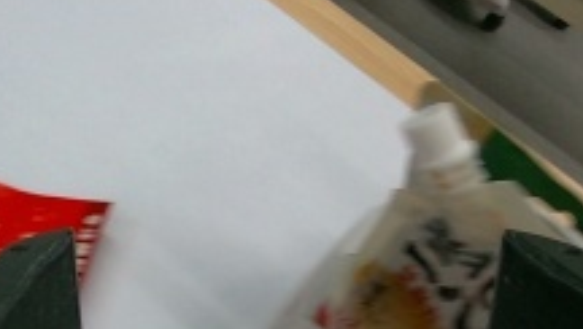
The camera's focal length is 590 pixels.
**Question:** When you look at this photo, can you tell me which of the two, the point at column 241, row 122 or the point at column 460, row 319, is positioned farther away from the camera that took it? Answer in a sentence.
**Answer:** From the camera's viewpoint, the farther of the point at column 241, row 122 and the point at column 460, row 319 is the point at column 241, row 122.

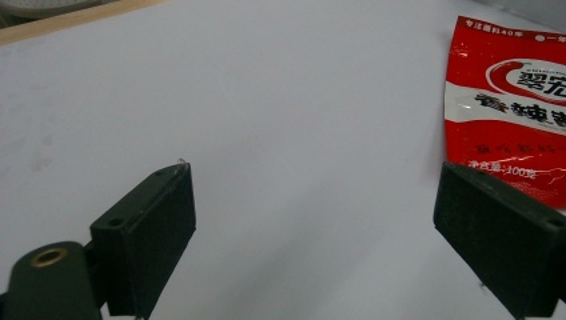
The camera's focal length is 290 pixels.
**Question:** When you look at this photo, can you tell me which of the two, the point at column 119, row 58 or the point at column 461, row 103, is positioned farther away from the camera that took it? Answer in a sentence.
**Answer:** From the camera's viewpoint, the farther of the point at column 119, row 58 and the point at column 461, row 103 is the point at column 119, row 58.

